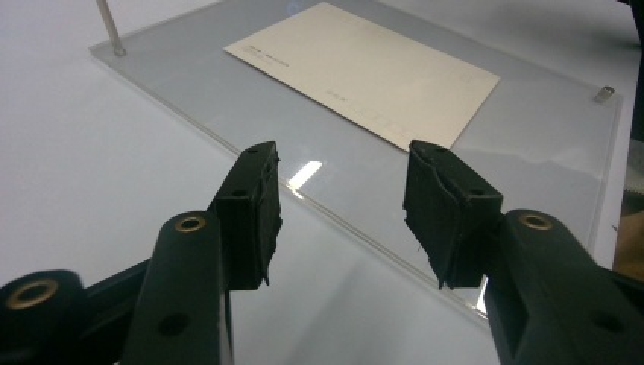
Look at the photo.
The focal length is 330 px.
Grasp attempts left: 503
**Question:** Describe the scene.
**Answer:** A black two-fingered gripper is open in front of a clear, flat sheet with metal posts at its corners. A cream-coloured rectangular card lies on the sheet. The surface around it is pale and plain.

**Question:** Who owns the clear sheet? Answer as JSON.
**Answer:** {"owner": null, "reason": "The photo can't show who owns it."}

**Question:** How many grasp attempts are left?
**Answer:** There are 503 grasp attempts left.

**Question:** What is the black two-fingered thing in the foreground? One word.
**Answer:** Gripper

**Question:** which of point (573, 76) and point (146, 201) does the camera see from farther away
**Answer:** Point (573, 76)

